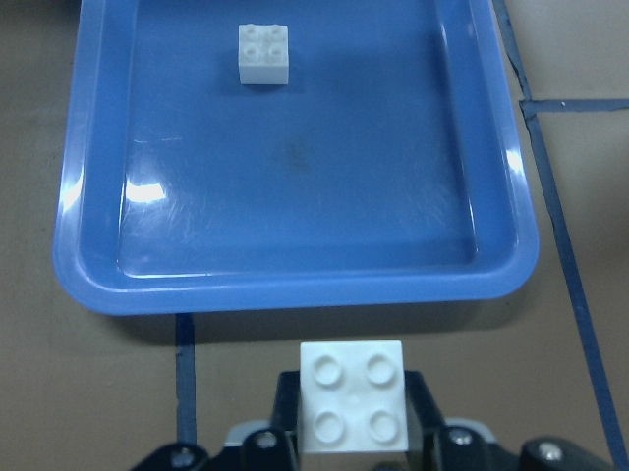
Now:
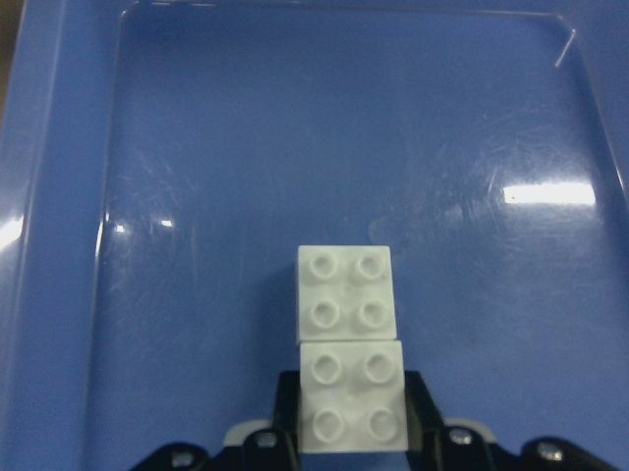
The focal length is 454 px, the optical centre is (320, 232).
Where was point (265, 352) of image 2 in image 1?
[223, 88]
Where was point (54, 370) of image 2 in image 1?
[116, 82]
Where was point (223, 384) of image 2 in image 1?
[201, 100]
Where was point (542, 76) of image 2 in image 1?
out of view
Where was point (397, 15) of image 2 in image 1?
out of view
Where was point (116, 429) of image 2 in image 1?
[146, 116]
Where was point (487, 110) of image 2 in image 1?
out of view
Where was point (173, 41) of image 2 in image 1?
out of view
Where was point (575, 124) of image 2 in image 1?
out of view
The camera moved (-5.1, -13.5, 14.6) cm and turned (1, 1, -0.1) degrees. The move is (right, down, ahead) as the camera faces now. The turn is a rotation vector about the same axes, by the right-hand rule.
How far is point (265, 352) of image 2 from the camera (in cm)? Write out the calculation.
Match in image 1: (223, 88)
Lens distortion: small
Without the rotation = (223, 88) rotated by (-1, -1, 0.1) degrees = (215, 96)
Parallax in y = 96 - 352 = -256 px
Pixels from centre = 96 - 232 = -136 px
Depth = (focal length * move down - pixels from centre * move ahead) / parallax = (454 * (-13.5) - (-136) * 14.6) / (-256) = (-6129 - (-1985.6)) / (-256) = -4143.4 / (-256) = 16.2 cm
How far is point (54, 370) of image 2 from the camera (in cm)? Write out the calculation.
Match in image 1: (116, 82)
Lens distortion: small
Without the rotation = (116, 82) rotated by (-1, -1, 0.1) degrees = (108, 89)
Parallax in y = 89 - 370 = -281 px
Pixels from centre = 89 - 232 = -143 px
Depth = (focal length * move down - pixels from centre * move ahead) / parallax = (454 * (-13.5) - (-143) * 14.6) / (-281) = (-6129 - (-2087.8)) / (-281) = -4041.2 / (-281) = 14.4 cm
